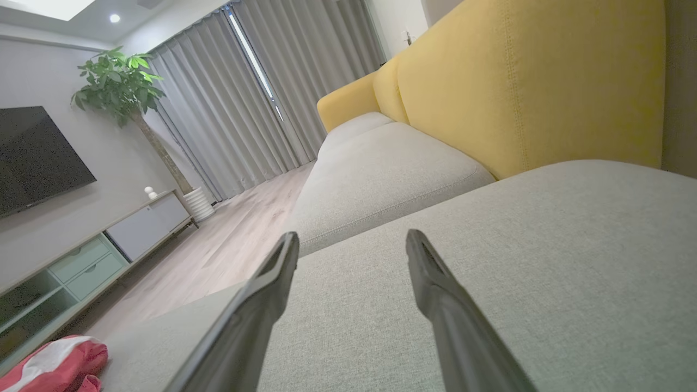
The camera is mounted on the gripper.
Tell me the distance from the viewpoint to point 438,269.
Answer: Looks like 8.9cm.
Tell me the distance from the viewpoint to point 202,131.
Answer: Looks like 356.6cm.
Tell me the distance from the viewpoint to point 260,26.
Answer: Looks like 310.2cm.
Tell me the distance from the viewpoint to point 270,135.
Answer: Looks like 359.8cm.
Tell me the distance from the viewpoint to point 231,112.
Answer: Looks like 348.5cm.
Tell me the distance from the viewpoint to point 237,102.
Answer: Looks like 343.7cm.
